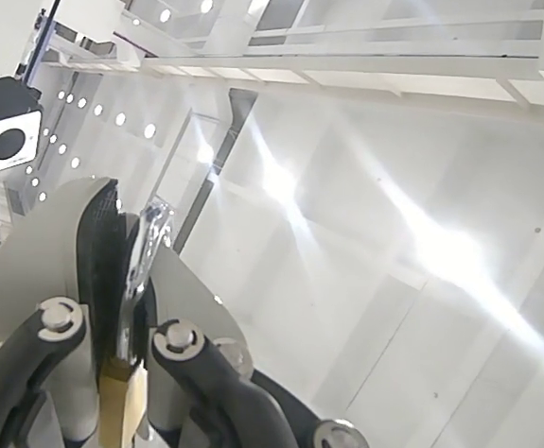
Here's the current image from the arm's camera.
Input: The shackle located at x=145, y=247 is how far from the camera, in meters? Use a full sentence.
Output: The distance between the lens and the shackle located at x=145, y=247 is 0.110 m.
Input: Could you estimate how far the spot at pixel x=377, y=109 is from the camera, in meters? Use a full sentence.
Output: In this image, the depth of the spot at pixel x=377, y=109 is roughly 4.930 m.
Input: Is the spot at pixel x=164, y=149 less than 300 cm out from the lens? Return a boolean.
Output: false
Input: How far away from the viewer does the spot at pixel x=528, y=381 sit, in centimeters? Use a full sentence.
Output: Seen from the camera, the spot at pixel x=528, y=381 lies at a depth of 414.9 cm.
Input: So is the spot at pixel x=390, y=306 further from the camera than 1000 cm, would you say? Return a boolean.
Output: false
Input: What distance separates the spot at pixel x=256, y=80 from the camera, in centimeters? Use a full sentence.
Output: From the viewpoint of this photo, the spot at pixel x=256, y=80 is 553.8 cm away.
